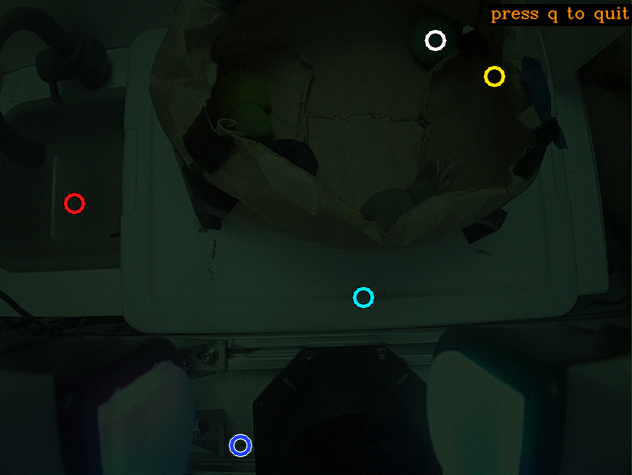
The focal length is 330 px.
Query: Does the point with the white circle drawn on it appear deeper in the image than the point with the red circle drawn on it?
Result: No.
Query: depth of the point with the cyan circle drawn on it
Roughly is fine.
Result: The depth is 281 mm.
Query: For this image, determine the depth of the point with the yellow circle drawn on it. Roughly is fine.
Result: Around 278 mm.
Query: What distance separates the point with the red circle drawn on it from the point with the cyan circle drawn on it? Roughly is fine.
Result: Roughly 352 mm.
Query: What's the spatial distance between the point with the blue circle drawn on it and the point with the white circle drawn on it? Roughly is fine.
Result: I get 388 mm.
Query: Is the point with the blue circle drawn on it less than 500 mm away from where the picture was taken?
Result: Yes.
